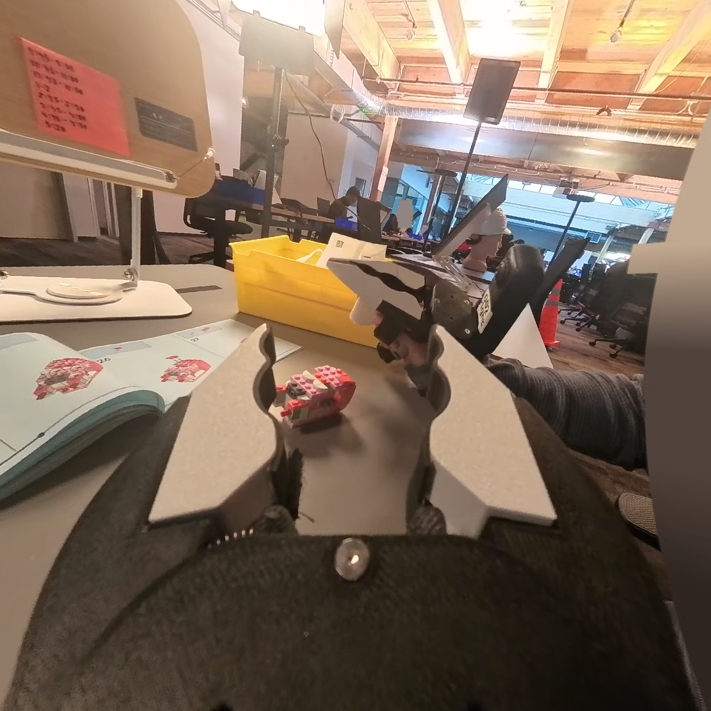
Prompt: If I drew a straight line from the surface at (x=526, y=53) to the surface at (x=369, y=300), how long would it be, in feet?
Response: 20.0ft.

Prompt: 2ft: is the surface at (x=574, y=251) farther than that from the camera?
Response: Yep.

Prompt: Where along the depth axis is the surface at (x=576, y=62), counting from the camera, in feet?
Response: 13.1ft.

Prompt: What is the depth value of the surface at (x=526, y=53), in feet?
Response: 13.5ft.

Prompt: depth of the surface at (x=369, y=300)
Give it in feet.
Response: 0.9ft.

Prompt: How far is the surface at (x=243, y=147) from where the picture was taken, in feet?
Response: 16.3ft.

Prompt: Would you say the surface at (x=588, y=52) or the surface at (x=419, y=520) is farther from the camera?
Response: The surface at (x=588, y=52).

